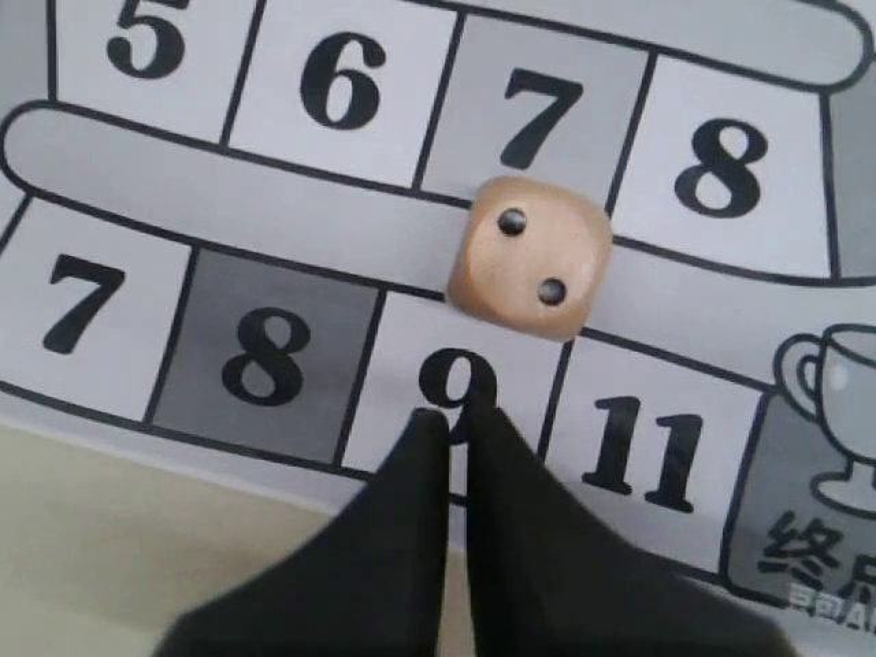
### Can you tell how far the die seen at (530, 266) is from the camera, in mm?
The die seen at (530, 266) lies at roughly 131mm from the camera.

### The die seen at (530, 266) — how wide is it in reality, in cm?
The die seen at (530, 266) has a width of 2.8cm.

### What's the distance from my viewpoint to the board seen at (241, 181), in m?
From where the picture was taken, the board seen at (241, 181) is about 0.161m away.

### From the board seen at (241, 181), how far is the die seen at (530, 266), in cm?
Straight-line distance, the board seen at (241, 181) to the die seen at (530, 266): 7.4cm.

